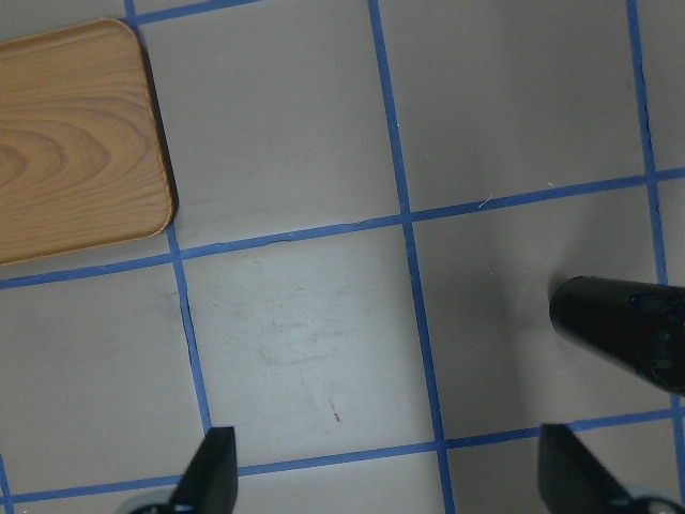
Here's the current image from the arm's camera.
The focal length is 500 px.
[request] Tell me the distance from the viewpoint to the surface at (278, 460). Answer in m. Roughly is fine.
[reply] 0.53
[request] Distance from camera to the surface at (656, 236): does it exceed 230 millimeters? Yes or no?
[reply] yes
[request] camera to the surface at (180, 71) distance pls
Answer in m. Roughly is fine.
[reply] 0.50
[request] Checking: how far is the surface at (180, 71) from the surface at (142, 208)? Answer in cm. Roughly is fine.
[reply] 14
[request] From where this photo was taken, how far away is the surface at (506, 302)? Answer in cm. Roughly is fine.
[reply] 50
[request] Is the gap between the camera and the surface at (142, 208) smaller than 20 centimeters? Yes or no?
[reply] no
